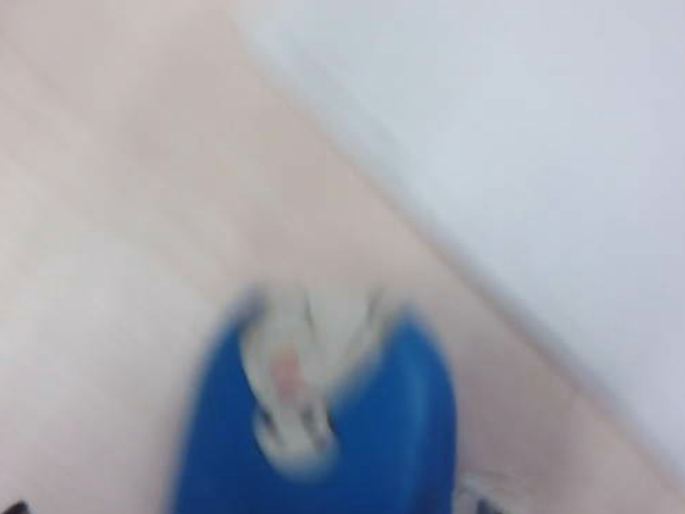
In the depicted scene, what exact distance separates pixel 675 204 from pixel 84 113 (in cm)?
15.9

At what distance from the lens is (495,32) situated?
0.164m

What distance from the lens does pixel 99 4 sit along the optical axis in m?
0.187

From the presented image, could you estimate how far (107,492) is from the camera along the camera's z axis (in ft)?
0.544

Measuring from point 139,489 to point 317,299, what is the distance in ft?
0.226

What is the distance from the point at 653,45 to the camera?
15.7cm

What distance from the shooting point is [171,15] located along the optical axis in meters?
0.182

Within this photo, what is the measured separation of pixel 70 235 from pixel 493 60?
0.125 metres

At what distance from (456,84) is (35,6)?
0.130 metres

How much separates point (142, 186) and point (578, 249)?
117mm

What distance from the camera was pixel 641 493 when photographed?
0.475ft

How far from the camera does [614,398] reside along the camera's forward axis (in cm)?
14.8

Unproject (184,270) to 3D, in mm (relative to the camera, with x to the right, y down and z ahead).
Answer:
(-43, 4, 171)

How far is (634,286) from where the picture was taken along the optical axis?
0.151 m

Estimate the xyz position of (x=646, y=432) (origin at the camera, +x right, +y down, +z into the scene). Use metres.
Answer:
(0.068, 0.040, 0.146)

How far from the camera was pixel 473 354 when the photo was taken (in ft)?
0.509

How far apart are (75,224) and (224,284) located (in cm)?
4.9

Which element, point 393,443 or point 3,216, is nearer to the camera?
point 393,443

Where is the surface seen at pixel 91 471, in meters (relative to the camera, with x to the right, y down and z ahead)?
(-0.068, 0.058, 0.167)
